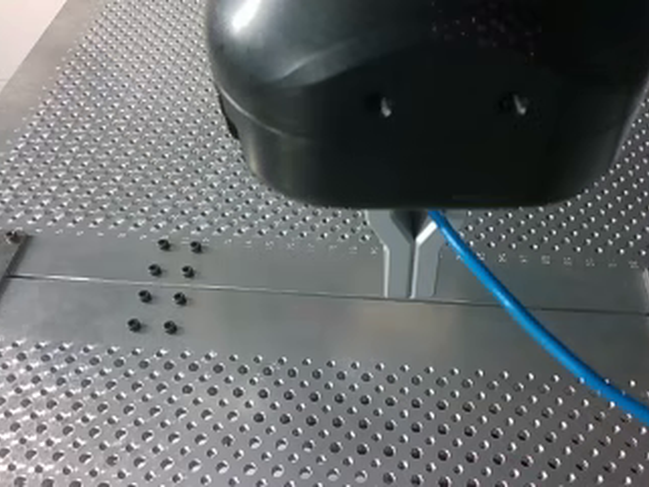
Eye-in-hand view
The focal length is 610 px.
(1) Using depth, how far is the point at (433, 376) from the point at (256, 360)?
a: 14.4 cm
b: 6.5 cm
c: 3.0 cm
Solution: a: 14.4 cm
(2) The point at (540, 421) and the point at (104, 303): distance?
a: 24.6 cm
b: 16.2 cm
c: 37.4 cm
d: 56.9 cm
Solution: c: 37.4 cm
(3) Report the depth value at the point at (161, 214).
a: 61.7 cm
b: 91.4 cm
Solution: a: 61.7 cm
(4) Is the gap between the camera and the point at (104, 303) smaller than 100 cm?
a: Yes
b: No
Solution: a: Yes
